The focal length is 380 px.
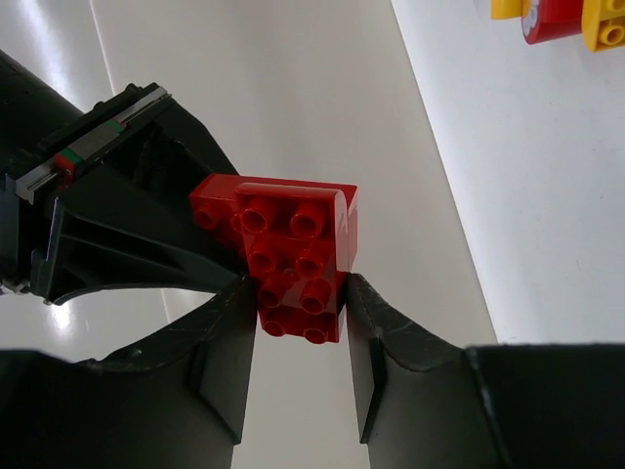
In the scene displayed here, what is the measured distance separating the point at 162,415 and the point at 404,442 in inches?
1.50

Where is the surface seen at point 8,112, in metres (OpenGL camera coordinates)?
(-0.122, 0.050, -0.150)

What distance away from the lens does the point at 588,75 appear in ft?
0.958

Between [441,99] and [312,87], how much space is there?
9.14 inches

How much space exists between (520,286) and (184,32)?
0.720 m

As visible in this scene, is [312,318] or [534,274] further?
[534,274]

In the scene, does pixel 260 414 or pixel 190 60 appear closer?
pixel 260 414

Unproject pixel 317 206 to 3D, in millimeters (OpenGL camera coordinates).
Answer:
(1, 10, -115)

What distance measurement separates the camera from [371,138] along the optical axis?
66.9cm

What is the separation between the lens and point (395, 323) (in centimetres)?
9.3

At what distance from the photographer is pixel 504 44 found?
387 millimetres

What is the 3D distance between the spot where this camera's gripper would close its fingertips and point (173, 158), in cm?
7.9

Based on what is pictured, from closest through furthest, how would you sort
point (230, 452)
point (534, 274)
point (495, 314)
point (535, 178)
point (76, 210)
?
point (230, 452)
point (76, 210)
point (535, 178)
point (534, 274)
point (495, 314)

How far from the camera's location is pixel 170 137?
162 millimetres

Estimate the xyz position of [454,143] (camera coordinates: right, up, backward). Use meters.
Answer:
(0.213, 0.148, -0.584)

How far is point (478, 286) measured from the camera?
632 millimetres

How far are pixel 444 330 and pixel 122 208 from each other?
59.1 cm

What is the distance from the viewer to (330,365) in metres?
0.638

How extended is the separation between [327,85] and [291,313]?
2.053 feet

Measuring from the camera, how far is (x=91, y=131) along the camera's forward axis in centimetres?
14.5

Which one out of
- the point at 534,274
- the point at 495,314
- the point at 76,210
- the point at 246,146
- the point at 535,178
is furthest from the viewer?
the point at 246,146

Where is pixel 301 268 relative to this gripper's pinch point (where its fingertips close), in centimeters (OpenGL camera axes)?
(0.1, 0.7, 2.6)

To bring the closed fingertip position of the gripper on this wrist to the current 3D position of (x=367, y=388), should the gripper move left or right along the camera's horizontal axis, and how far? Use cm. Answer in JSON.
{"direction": "right", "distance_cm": 1.7}

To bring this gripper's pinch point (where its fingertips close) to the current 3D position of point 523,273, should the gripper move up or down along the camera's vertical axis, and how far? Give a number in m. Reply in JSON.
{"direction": "down", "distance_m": 0.025}

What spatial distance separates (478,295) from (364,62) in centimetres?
45.3

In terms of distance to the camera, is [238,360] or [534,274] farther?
[534,274]

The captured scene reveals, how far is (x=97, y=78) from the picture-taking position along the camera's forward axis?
72.0 centimetres
